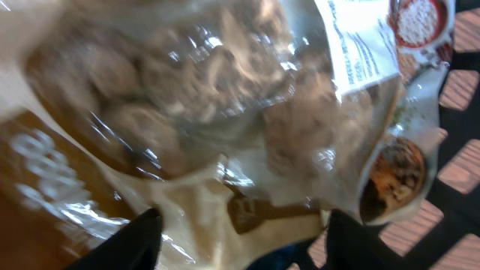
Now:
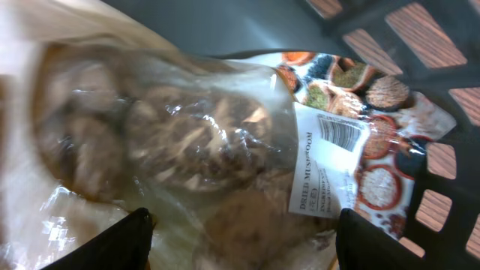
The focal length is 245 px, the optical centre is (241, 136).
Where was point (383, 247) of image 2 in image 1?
on the gripper
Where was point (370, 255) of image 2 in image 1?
on the gripper
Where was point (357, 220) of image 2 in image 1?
on the gripper
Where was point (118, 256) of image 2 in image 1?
on the gripper
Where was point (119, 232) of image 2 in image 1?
on the gripper
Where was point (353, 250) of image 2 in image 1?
on the gripper
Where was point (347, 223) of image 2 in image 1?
on the gripper
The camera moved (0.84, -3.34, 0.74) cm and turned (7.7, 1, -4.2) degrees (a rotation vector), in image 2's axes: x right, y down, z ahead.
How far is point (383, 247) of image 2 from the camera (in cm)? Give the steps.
In image 1: it moves with the camera, so can't triangulate
Estimated depth ~ 6.5 cm
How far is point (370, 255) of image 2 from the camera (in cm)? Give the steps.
In image 1: it moves with the camera, so can't triangulate
Estimated depth ~ 6.6 cm
